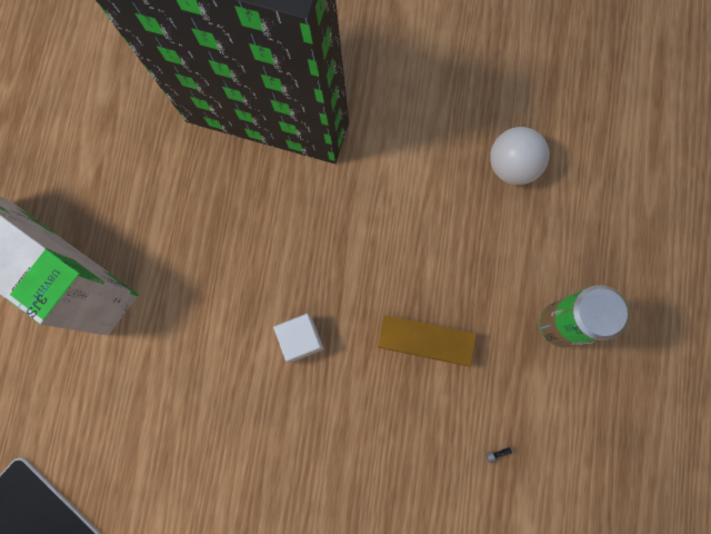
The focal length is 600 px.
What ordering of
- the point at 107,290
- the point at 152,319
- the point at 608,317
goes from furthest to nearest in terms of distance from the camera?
the point at 152,319, the point at 107,290, the point at 608,317

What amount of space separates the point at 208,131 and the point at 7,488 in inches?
18.77

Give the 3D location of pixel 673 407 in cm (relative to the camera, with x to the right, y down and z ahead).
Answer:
(36.0, 15.9, 68.3)

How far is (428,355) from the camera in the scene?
0.68 m

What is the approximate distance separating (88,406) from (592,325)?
0.56 m

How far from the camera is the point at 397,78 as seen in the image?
0.77 meters

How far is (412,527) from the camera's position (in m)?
0.67

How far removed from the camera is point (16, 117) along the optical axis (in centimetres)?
77.6

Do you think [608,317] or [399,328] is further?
[399,328]

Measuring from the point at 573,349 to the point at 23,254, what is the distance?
0.59 meters

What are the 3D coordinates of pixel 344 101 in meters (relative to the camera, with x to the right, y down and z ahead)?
(-0.012, -0.188, 0.687)

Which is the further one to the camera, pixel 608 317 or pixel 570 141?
pixel 570 141

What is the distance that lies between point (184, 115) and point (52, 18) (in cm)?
24.7

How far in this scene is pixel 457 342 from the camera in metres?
0.68

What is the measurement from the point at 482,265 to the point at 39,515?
580mm

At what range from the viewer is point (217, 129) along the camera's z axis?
2.480 feet

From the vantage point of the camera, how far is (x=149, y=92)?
0.78 meters

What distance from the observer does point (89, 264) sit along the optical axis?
0.69 m

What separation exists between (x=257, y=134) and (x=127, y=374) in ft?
1.06

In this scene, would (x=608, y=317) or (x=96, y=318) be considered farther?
(x=96, y=318)

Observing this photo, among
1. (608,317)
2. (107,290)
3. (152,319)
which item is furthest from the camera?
(152,319)

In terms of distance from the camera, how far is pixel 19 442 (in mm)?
701

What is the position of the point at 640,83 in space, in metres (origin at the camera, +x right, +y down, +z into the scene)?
(0.356, -0.228, 0.754)
